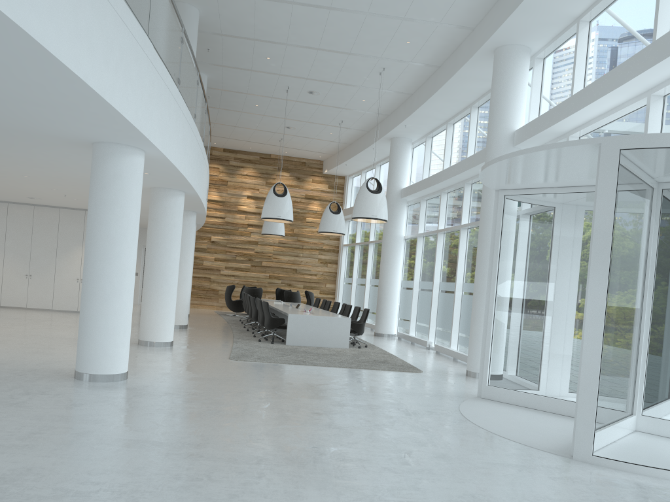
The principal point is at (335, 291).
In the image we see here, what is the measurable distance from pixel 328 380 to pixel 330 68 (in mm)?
8378

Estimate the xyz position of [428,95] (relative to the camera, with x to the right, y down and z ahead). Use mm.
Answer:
(2260, -4742, 14067)

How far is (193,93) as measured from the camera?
1030 cm

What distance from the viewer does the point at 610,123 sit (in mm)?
8444

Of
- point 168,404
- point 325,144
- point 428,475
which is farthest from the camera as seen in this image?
point 325,144

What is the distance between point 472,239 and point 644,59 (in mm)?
7136

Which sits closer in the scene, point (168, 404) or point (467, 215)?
point (168, 404)

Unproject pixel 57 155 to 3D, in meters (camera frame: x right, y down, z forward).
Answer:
(-4.15, -2.04, 8.70)

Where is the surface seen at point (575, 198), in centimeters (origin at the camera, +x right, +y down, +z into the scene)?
(329, -127, 793)

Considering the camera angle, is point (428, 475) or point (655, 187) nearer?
point (428, 475)

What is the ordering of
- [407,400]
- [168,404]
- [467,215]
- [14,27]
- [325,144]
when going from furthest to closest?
[325,144]
[467,215]
[407,400]
[168,404]
[14,27]

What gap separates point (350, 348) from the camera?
13733mm

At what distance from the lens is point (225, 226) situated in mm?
24083

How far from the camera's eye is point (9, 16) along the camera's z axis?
3.81 m

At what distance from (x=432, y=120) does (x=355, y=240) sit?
825 centimetres

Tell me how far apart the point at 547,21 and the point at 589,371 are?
6.66 metres

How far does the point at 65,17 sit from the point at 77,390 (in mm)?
4201

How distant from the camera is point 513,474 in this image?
508 cm

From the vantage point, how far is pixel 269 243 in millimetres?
24480

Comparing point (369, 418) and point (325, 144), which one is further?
point (325, 144)

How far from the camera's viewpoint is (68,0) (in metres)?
4.60

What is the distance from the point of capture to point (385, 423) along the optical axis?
6588mm

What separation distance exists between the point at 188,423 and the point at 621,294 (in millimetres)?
4423
